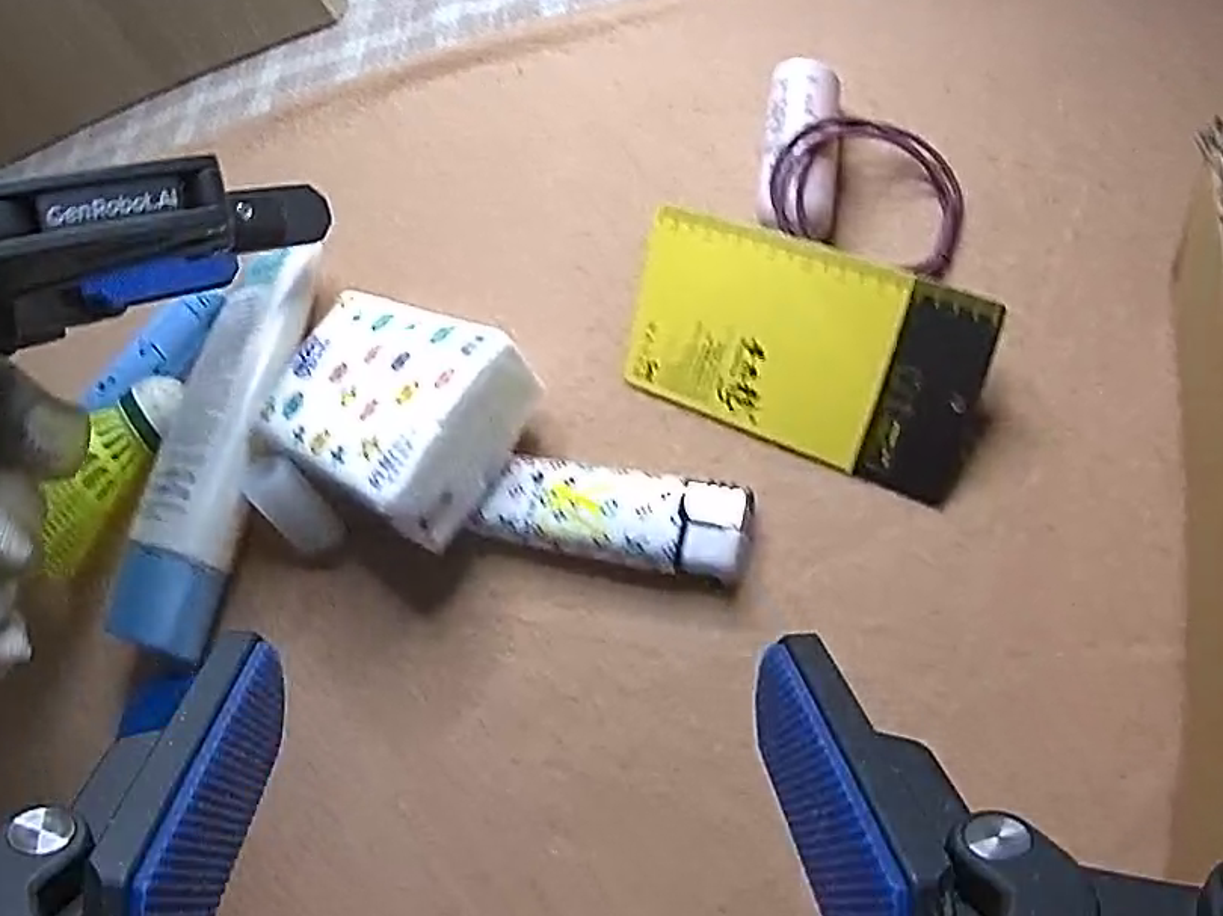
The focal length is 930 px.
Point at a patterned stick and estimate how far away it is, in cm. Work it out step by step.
Location: (610, 518)
Endpoints: (605, 567), (620, 470)
Span in pixels = √((620 - 605)² + (567 - 470)²) = 98 px
Physical span ≈ 2.4 cm
Distance from the camera = focal length · physical span / span in pixels = 930 · 2.4 / 98 = 22.8 cm
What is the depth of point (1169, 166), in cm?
20.1
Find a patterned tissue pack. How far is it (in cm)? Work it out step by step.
Location: (406, 405)
Endpoints: (348, 502), (453, 317)
Span in pixels = √((453 - 348)² + (502 - 317)²) = 213 px
Physical span ≈ 5.5 cm
Distance from the camera = focal length · physical span / span in pixels = 930 · 5.5 / 213 = 24.0 cm
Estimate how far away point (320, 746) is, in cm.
24.6
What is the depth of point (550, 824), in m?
0.209
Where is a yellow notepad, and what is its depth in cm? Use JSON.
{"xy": [799, 344], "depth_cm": 22.1}
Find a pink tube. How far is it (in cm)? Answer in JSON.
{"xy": [791, 141], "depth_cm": 23.4}
